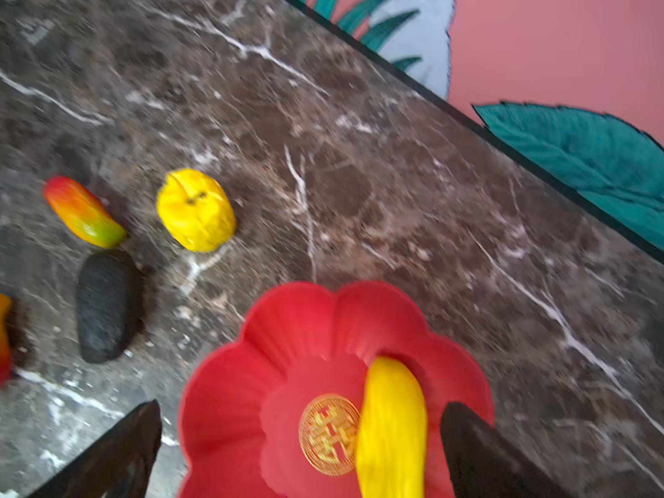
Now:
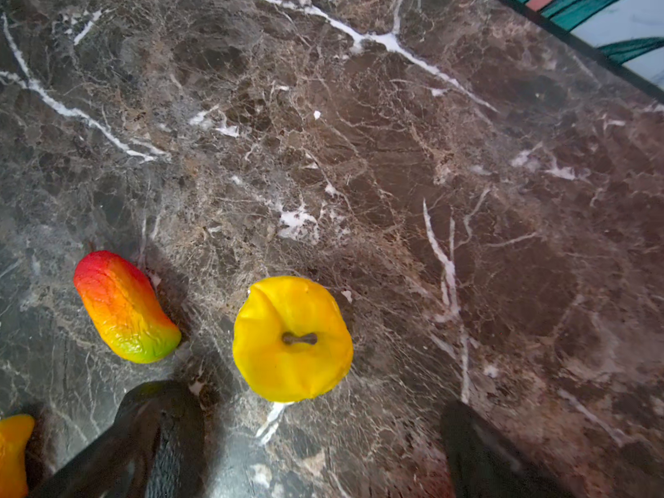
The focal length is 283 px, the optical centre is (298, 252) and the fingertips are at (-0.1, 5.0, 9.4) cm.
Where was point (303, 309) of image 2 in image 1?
[197, 182]
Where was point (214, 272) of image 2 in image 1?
[148, 194]
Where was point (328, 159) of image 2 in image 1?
[225, 122]
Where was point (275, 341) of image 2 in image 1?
[183, 202]
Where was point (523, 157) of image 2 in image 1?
[343, 120]
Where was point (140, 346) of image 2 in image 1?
[97, 231]
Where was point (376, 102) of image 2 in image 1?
[256, 88]
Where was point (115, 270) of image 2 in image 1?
[75, 185]
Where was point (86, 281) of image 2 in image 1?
[53, 191]
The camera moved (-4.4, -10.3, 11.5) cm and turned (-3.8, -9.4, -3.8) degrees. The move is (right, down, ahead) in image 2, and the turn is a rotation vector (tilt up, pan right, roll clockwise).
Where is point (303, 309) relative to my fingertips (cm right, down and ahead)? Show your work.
Same point in image 1: (197, 182)
Lens distortion: small, but non-square pixels can throw off triangulation
Depth ≈ 13.9 cm
Right of the camera ≈ 0.2 cm
Down from the camera ≈ 2.6 cm
From the fingertips = (right, down, depth) - fingertips = (0.2, 2.6, 13.9) - (-0.1, 5.0, 9.4) = (0.3, -2.4, 4.5) cm
Would the fingertips close on that exact spot? no
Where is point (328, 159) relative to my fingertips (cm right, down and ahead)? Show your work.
Same point in image 1: (225, 122)
Lens distortion: small, but non-square pixels can throw off triangulation
Depth ≈ 21.7 cm
Right of the camera ≈ 2.3 cm
Down from the camera ≈ -6.7 cm
From the fingertips = (right, down, depth) - fingertips = (2.3, -6.7, 21.7) - (-0.1, 5.0, 9.4) = (2.4, -11.7, 12.3) cm
Would the fingertips close on that exact spot? no
